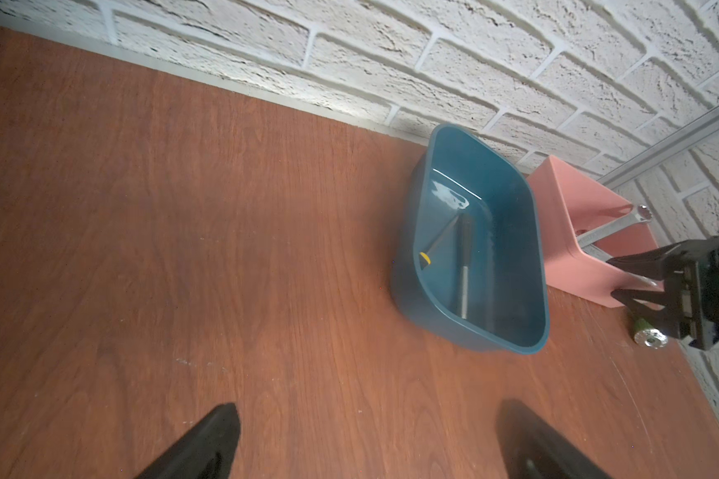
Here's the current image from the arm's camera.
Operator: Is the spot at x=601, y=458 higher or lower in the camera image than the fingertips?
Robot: The spot at x=601, y=458 is lower in the camera image.
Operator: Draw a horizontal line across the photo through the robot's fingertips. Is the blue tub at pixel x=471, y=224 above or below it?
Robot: The blue tub at pixel x=471, y=224 appears above the robot's fingertips in the photo.
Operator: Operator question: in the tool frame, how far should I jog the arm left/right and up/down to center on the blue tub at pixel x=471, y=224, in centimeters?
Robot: Go 13.5 cm right and 5.5 cm down.
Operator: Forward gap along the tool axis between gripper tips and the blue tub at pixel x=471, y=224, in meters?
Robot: Approx. 0.287 m.
